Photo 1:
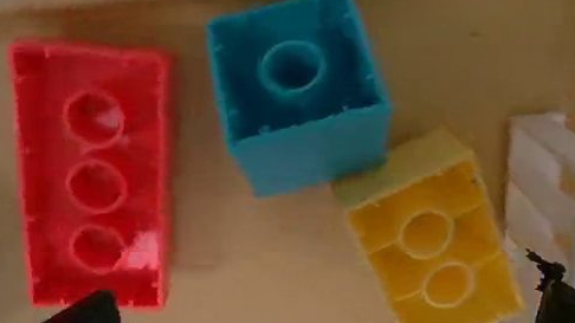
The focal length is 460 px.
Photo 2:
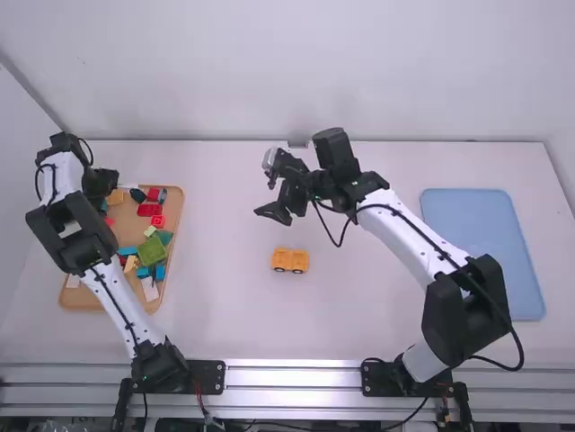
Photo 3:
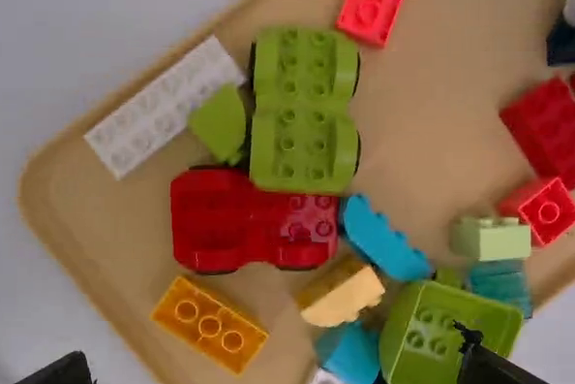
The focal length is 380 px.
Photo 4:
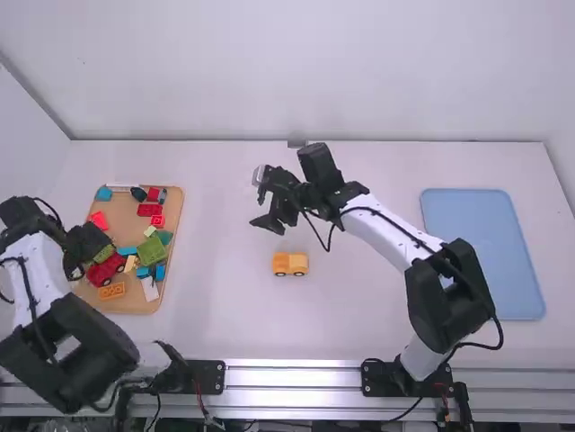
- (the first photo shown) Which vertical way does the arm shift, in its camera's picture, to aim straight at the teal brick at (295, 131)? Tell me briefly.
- Direction: up.
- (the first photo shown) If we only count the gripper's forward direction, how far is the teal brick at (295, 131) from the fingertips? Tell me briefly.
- 1.4 centimeters in the pointing direction.
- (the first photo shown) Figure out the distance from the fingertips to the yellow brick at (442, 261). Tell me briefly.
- roughly 3.4 centimeters
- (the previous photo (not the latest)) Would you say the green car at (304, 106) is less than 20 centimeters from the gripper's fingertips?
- Yes
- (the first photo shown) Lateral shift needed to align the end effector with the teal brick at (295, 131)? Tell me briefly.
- Probably 0.7 centimeters to the left.
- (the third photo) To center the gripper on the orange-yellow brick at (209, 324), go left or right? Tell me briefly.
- Left, judging by the image.
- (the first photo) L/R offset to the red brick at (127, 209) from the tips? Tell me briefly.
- Best guess: 5.0 centimeters to the left.
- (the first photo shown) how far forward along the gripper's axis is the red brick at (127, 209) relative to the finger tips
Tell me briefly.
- 2.5 centimeters ahead.
